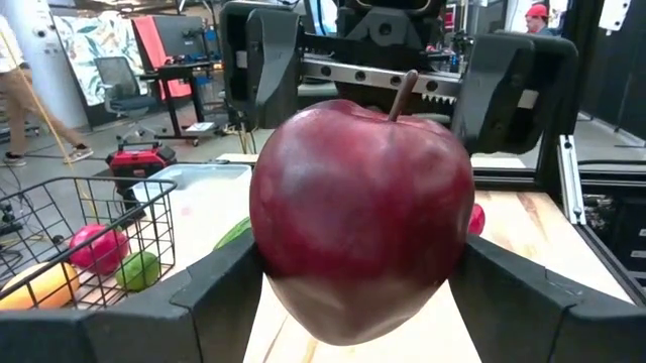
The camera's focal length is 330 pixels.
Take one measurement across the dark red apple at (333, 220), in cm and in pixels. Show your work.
Physical span ≈ 5.9 cm
Edges: (251, 201), (462, 252)
Apparent span = √((462 − 251)² + (252 − 201)²) = 217 px
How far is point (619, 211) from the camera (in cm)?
56.0
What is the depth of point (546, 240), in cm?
45.8
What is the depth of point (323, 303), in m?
0.086
